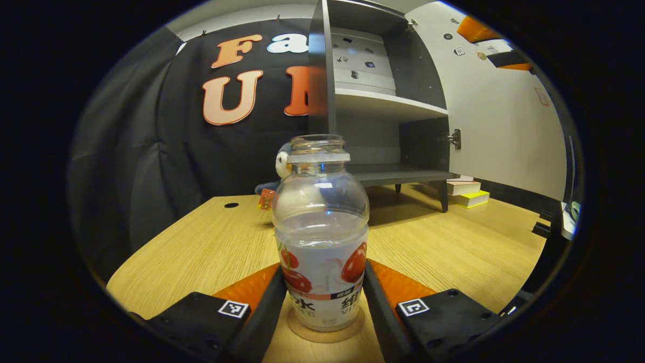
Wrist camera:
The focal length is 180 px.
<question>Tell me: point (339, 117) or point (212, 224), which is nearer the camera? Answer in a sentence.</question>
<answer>Point (212, 224) is in front.</answer>
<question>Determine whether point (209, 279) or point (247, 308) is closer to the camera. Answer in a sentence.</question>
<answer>I'd say point (247, 308).</answer>
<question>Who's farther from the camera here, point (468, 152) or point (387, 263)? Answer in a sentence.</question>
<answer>Point (468, 152) is further away.</answer>
